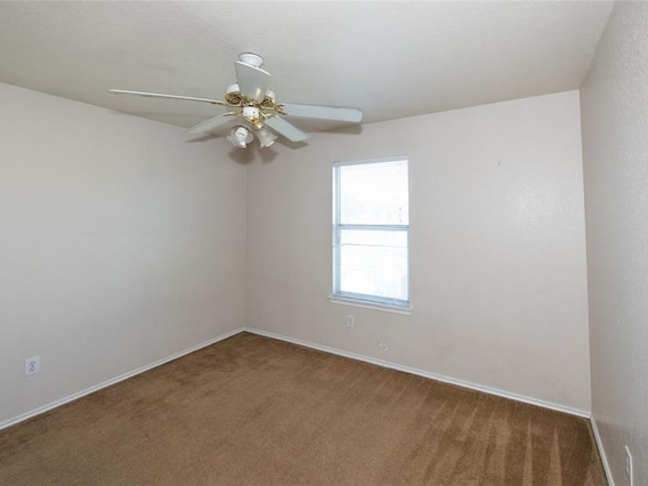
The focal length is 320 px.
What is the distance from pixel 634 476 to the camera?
1360mm

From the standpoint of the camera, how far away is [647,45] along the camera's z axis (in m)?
1.15

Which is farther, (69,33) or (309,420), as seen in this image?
(309,420)

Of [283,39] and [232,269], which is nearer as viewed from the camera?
[283,39]

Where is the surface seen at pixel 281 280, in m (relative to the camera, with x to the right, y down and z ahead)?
(-0.52, 0.45, 3.84)

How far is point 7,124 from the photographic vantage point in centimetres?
215

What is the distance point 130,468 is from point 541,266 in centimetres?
307

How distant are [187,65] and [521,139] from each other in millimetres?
2482

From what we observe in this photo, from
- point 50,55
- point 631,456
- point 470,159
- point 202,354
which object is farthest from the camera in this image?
point 202,354

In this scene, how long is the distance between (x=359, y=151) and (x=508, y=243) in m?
1.61

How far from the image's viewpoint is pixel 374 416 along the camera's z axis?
233 cm

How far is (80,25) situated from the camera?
5.13ft

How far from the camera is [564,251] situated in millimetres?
2415

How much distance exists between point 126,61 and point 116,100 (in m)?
0.78

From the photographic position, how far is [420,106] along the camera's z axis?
274cm

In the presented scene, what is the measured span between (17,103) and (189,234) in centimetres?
168

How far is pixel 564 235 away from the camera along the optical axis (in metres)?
2.42

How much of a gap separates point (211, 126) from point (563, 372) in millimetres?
3052

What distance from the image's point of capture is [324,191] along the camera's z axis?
3.52 meters

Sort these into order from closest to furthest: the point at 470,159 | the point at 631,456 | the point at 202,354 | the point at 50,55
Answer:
the point at 631,456
the point at 50,55
the point at 470,159
the point at 202,354

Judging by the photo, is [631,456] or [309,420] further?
[309,420]

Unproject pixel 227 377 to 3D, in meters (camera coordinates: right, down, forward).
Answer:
(-0.89, 1.24, 2.92)

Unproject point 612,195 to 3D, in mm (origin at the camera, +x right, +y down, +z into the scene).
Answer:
(1437, -236, 1640)
